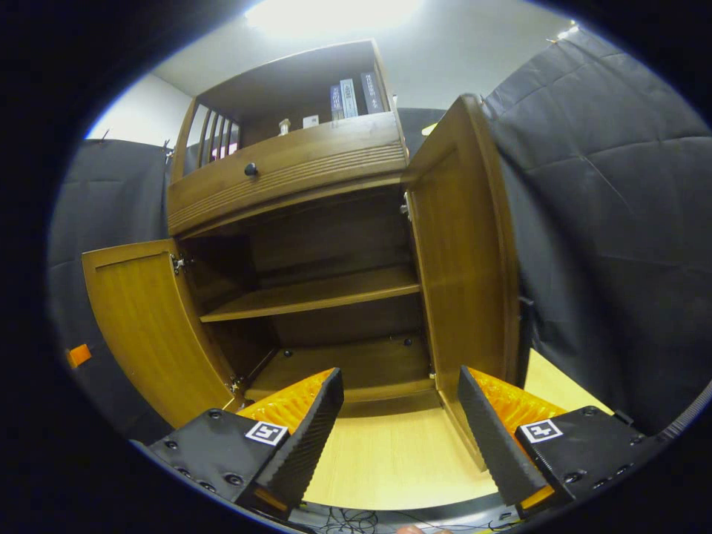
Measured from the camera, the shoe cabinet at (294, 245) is 0.789 meters away.
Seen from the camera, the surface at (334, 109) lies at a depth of 0.492 meters.
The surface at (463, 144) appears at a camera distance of 0.125 meters.
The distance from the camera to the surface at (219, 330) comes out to 0.568 meters.
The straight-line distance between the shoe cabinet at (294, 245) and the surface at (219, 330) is 0.399 meters.
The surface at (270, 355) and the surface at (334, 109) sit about 0.918 meters from each other.
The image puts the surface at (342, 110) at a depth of 0.486 meters.
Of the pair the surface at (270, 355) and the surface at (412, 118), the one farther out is the surface at (412, 118).
